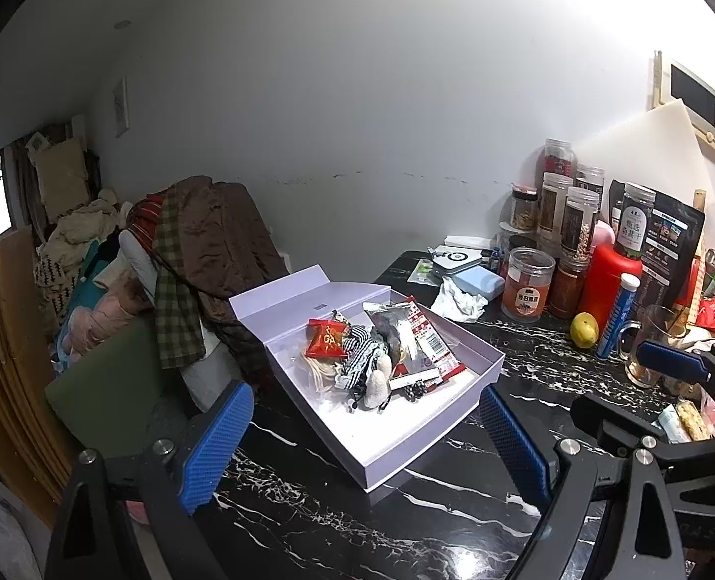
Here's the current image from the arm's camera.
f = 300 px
Q1. nearer the camera? the crumpled tissue at [460, 301] or the black marble table at [365, 531]
A1. The black marble table.

Q2. nearer the camera? the red bottle at [610, 281] or the open pale box at [413, 449]
A2. The open pale box.

Q3. nearer the camera? the surface at [349, 482] or the blue tube at [615, 315]
A3. The surface at [349, 482].

Q4. nearer the camera? the red snack packet at [326, 340] or the surface at [362, 473]
A4. The surface at [362, 473].

Q5. nearer the camera? the surface at [407, 230] or the black-and-white checked cloth at [359, 350]
A5. The black-and-white checked cloth at [359, 350].

Q6. Which of the lemon at [584, 330] and the surface at [576, 175] is at the greater distance from the camera?
A6. The surface at [576, 175].

Q7. I'd like the distance from the camera to the surface at [377, 145]. Roughly is fine.
A7. 694 mm.

Q8. Give me the depth of the surface at [405, 374]. Roughly is fine.
A8. 346 mm.

